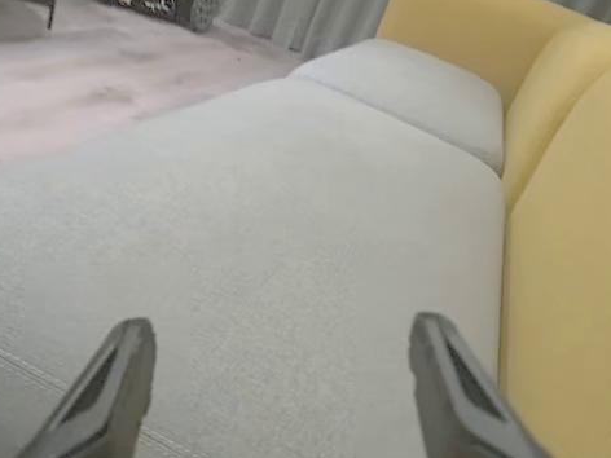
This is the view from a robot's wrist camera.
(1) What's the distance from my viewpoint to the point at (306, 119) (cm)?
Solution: 106.6 centimeters
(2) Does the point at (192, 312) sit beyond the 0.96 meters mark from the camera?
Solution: no
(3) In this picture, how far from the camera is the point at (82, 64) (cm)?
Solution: 210.5 centimeters
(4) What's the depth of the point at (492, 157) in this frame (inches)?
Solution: 58.2 inches
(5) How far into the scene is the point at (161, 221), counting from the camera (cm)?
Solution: 59.6 centimeters
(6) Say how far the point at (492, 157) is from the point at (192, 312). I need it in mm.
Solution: 1126 millimeters
